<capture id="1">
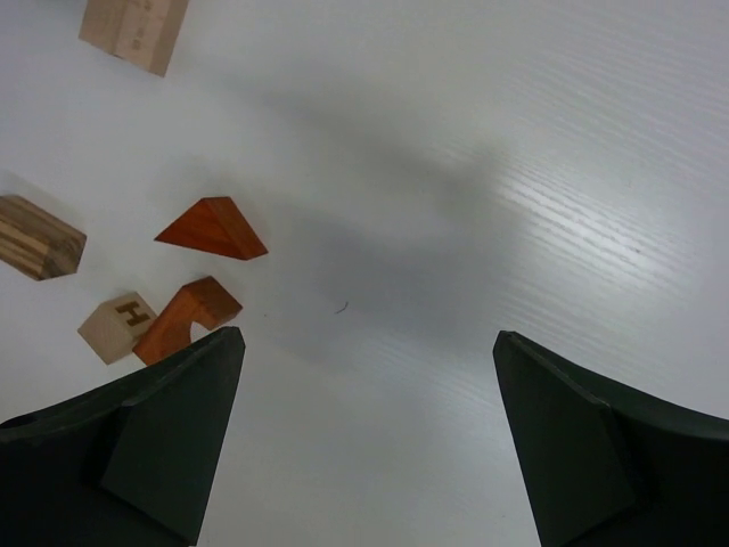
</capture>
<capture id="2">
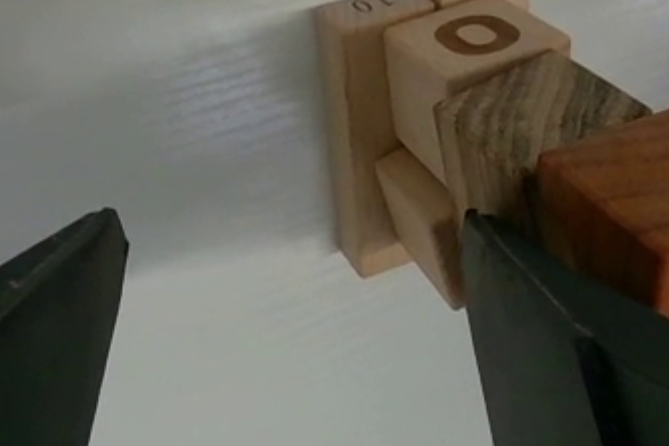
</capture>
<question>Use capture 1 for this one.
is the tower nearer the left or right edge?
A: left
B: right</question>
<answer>A</answer>
